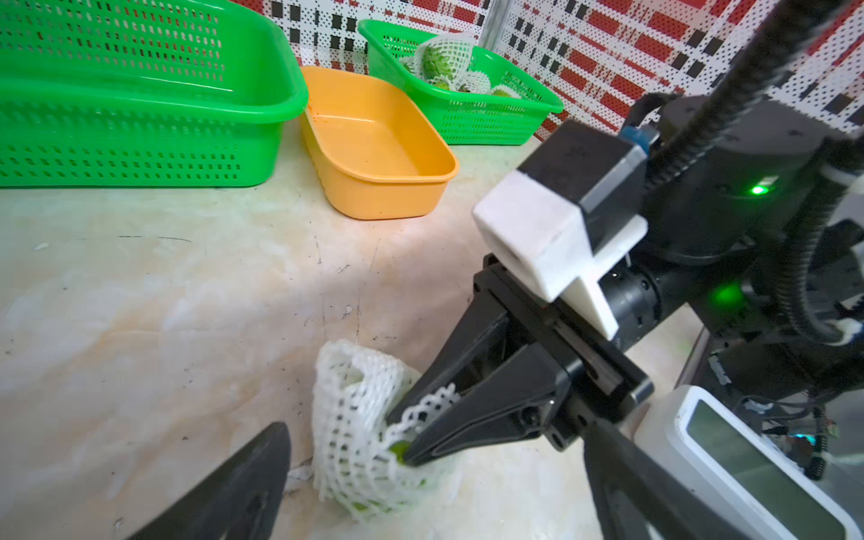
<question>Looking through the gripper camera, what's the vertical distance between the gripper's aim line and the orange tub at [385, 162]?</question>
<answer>up by 0.7 inches</answer>
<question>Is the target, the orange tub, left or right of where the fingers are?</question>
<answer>left</answer>
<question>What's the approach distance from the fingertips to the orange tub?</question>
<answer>approximately 15.3 inches</answer>
